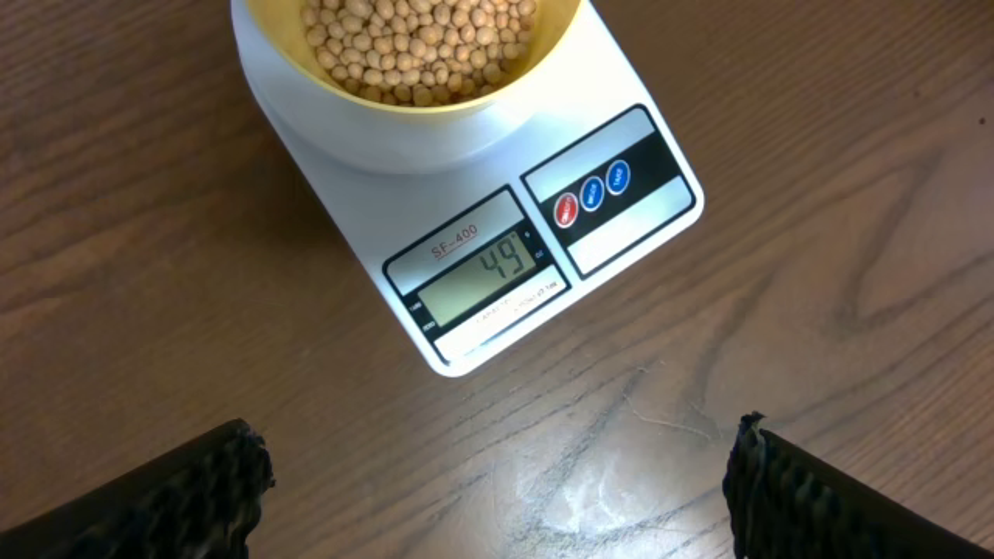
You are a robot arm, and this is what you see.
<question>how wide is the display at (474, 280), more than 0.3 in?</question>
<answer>Yes</answer>
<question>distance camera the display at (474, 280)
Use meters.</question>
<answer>0.225 m or so.</answer>
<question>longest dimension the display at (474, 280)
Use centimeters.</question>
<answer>Somewhere around 5.1 cm.</answer>
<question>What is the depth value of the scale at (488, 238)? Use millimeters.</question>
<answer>225 mm or so.</answer>
